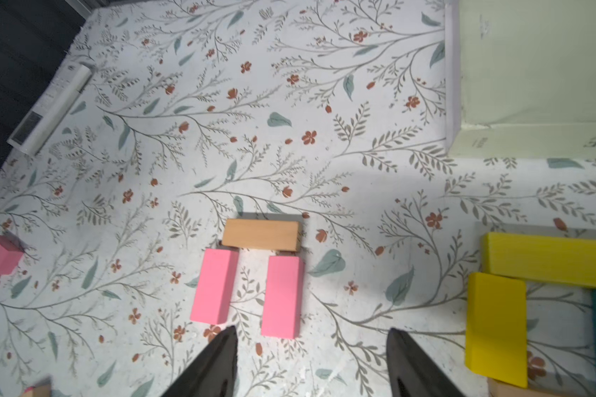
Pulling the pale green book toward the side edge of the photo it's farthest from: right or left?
Left

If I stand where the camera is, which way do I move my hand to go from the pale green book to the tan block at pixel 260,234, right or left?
Left

